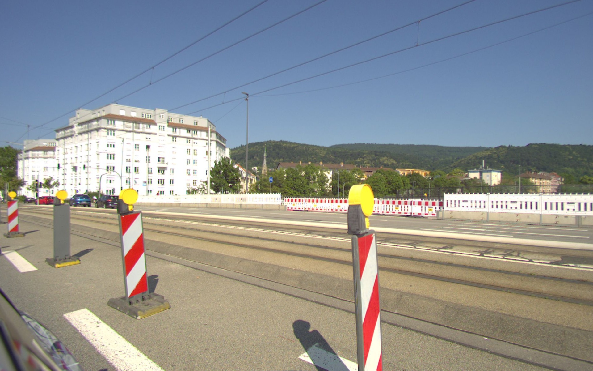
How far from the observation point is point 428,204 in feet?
60.4

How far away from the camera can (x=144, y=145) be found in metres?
79.1

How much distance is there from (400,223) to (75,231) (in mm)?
13608

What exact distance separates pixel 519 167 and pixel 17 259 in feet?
73.6

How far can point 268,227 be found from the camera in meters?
11.5

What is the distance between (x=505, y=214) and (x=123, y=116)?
8521cm

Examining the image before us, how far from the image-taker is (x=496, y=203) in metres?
15.9

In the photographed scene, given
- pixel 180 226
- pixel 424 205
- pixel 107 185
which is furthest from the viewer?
pixel 107 185

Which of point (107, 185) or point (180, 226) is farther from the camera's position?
point (107, 185)

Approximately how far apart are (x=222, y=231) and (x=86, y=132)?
282 feet

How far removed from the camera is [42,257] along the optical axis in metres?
7.01

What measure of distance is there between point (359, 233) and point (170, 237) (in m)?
5.52

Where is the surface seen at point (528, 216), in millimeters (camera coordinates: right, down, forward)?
(11459, 1516, 14911)

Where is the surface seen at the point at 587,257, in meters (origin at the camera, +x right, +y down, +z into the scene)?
(5.46, 1.30, 5.69)

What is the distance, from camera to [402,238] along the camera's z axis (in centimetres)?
834

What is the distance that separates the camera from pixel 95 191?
74.8 m

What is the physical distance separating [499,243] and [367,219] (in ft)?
33.7

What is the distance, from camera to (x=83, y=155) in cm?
7902

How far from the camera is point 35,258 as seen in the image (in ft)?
22.4

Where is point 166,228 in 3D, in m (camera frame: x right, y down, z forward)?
(-4.50, 1.52, 11.04)

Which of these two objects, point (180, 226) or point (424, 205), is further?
point (424, 205)

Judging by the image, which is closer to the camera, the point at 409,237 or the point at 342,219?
the point at 409,237

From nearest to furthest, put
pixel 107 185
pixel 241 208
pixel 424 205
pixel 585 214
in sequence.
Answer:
1. pixel 585 214
2. pixel 424 205
3. pixel 241 208
4. pixel 107 185
